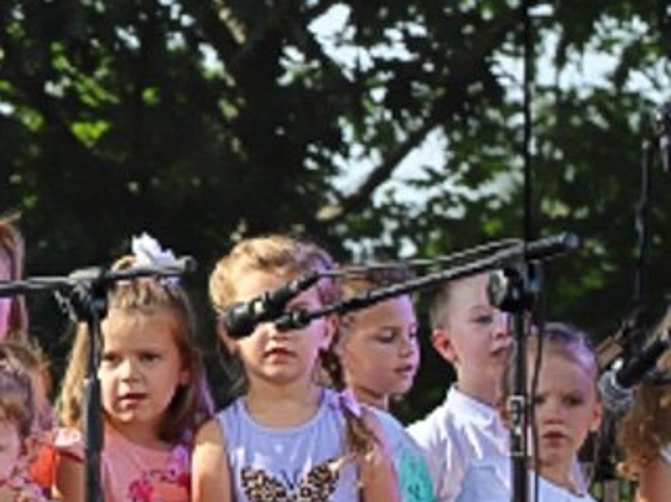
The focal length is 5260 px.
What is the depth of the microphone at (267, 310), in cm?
856.2
